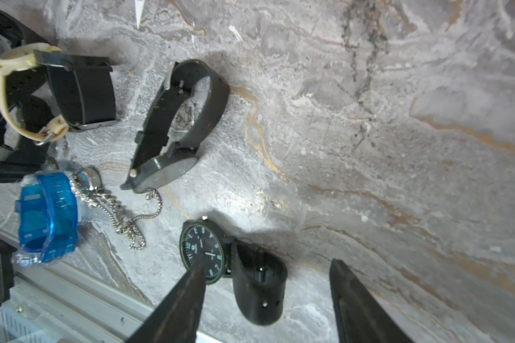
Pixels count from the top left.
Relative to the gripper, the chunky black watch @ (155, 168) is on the left.
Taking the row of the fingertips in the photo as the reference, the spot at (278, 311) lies below it.
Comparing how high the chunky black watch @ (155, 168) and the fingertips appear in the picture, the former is higher.
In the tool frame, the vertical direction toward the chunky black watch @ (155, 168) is up.
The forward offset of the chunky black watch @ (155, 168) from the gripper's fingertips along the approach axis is 1.4 in.
